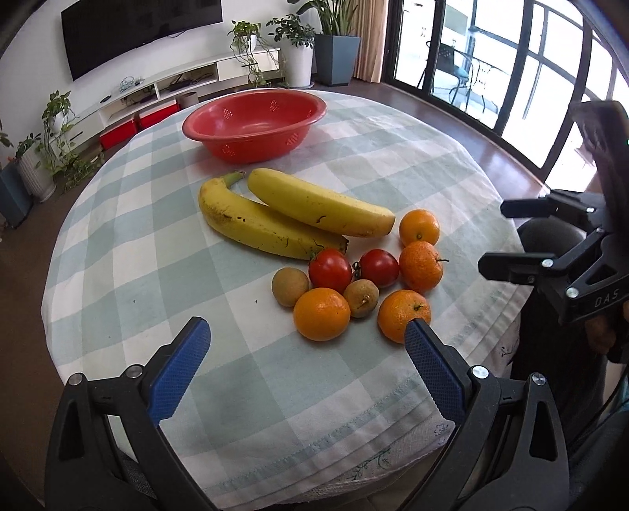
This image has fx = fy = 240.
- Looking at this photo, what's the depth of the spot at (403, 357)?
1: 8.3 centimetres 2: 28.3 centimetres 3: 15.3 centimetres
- 3
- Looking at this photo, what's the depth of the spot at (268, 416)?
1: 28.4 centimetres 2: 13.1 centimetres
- 2
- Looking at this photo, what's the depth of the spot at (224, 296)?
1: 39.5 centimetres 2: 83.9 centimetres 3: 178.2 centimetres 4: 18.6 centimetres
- 4
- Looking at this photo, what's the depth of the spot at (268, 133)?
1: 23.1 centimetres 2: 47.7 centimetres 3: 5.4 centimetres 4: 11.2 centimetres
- 1
